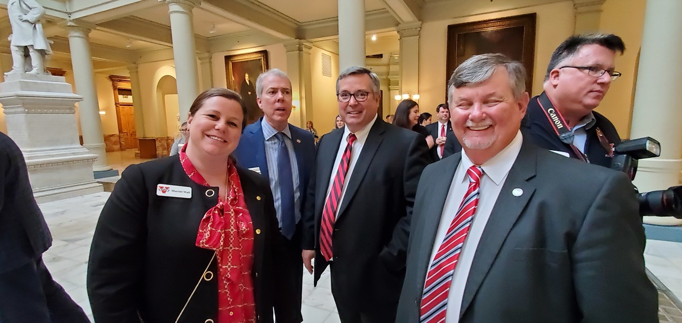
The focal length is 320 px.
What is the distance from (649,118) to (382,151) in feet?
13.0

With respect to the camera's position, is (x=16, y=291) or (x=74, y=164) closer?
(x=16, y=291)

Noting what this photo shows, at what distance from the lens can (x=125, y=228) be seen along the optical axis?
111cm

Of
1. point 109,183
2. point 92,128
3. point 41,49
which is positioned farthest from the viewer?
point 92,128

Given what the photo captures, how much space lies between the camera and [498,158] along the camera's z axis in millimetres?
1000

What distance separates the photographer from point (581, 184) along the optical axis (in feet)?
2.67

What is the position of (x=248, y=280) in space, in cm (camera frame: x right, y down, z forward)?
(-37, 48, 131)

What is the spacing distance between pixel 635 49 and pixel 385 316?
9814 mm

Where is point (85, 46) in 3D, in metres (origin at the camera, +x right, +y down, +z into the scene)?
(-7.13, -3.21, 9.07)

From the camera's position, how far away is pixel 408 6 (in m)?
8.34

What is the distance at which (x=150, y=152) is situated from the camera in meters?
14.5

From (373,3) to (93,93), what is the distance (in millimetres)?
8439

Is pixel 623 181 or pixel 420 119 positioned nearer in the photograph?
pixel 623 181

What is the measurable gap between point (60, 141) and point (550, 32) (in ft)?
37.0

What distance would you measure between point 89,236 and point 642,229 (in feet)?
17.0

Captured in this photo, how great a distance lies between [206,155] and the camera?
125 centimetres

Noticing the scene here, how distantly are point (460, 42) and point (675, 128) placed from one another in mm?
6386

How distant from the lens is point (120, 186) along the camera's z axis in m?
1.13

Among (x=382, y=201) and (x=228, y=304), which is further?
(x=382, y=201)

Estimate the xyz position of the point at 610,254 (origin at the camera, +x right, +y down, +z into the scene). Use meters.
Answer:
(0.63, 0.22, 0.76)

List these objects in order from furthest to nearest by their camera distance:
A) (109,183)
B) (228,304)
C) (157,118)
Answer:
(157,118)
(109,183)
(228,304)

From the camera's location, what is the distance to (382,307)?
1670 mm

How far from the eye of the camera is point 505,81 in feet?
3.18
